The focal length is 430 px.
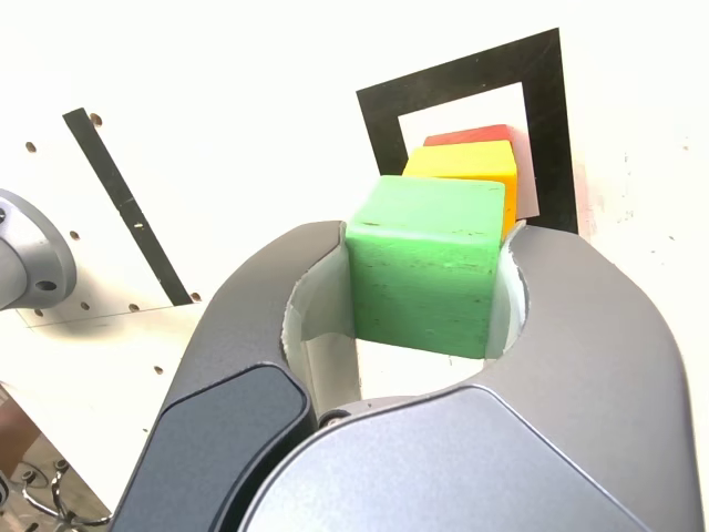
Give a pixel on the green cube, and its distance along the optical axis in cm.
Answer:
[427,267], 10.6 cm

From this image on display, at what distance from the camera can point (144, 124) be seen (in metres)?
0.265

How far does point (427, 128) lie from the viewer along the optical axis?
226 mm

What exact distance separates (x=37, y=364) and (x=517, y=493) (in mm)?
508

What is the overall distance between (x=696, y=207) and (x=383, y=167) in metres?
0.159

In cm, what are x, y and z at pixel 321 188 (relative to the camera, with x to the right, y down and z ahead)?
(-1.7, -4.6, 25.8)

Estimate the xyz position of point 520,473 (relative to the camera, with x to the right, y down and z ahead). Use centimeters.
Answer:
(2.0, 2.5, 5.2)

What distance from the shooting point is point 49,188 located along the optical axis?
309 mm

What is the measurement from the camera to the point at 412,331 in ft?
0.383

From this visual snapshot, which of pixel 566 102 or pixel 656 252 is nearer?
pixel 566 102

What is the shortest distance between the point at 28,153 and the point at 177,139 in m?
0.123

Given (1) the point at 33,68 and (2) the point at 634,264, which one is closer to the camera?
(2) the point at 634,264

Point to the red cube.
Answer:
(471,135)

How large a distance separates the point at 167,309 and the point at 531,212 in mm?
273

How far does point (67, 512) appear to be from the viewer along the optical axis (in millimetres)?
2088

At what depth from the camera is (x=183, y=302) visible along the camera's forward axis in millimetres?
333

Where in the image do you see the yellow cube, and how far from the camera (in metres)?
[471,166], 0.158 metres

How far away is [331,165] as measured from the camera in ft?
0.816

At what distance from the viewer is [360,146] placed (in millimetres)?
240

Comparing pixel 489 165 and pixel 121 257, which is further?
pixel 121 257
